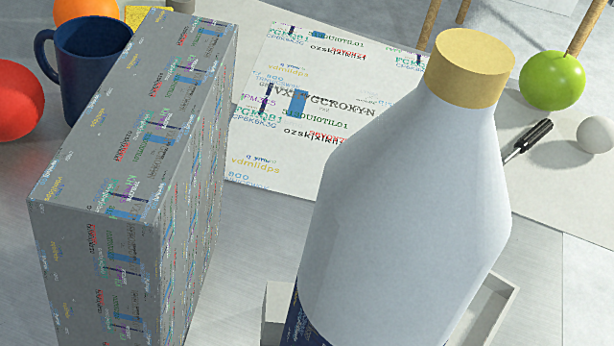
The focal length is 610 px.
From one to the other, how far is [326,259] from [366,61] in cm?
52.0

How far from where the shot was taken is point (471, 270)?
259 mm

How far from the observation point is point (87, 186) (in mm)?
276

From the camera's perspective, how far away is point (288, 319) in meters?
0.35

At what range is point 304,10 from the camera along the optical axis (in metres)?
2.03

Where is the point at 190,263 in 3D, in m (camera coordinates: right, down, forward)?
(-0.077, 0.060, 0.405)

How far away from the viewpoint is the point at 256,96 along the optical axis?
26.94 inches

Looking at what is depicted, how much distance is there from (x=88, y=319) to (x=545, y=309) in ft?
1.28

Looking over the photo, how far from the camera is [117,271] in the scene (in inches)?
11.61

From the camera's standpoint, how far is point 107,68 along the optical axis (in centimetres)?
55.2

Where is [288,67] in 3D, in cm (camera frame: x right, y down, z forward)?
(-2.2, -12.6, 73.2)

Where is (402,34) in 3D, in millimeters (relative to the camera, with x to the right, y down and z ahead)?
(314, -456, 2014)

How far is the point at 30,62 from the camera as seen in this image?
666mm

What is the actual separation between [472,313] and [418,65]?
359mm

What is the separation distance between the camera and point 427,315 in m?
0.28
